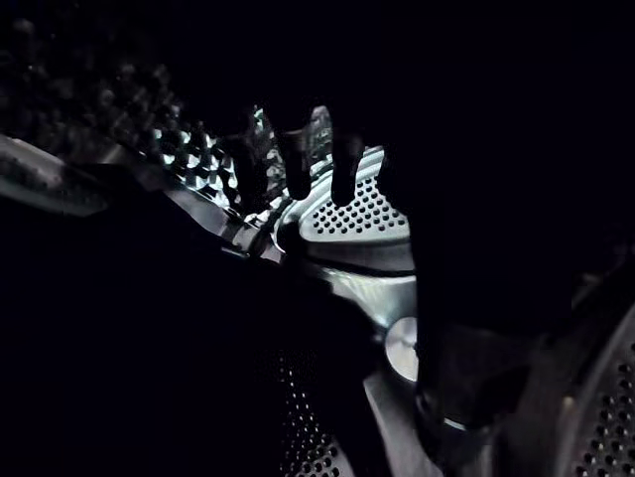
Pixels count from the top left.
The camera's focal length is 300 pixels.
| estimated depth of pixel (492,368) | 6.6 centimetres |
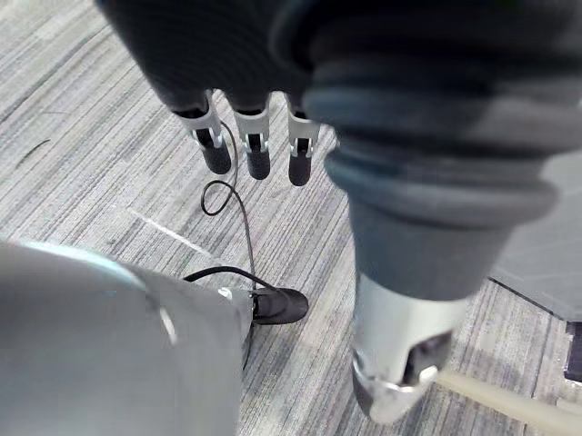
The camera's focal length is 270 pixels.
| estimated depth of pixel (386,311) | 7.7 centimetres |
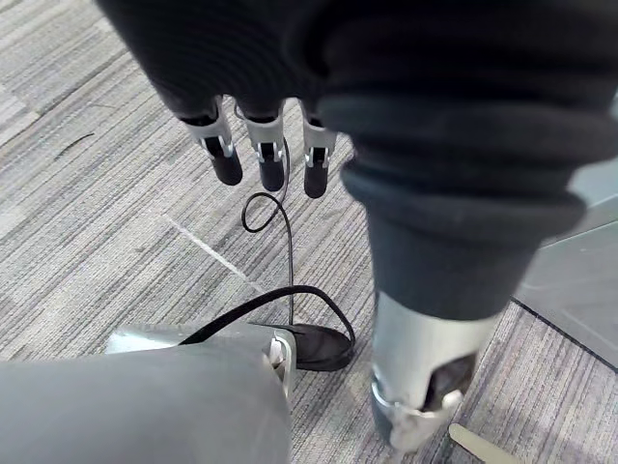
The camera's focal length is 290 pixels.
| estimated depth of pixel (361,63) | 5.2 centimetres |
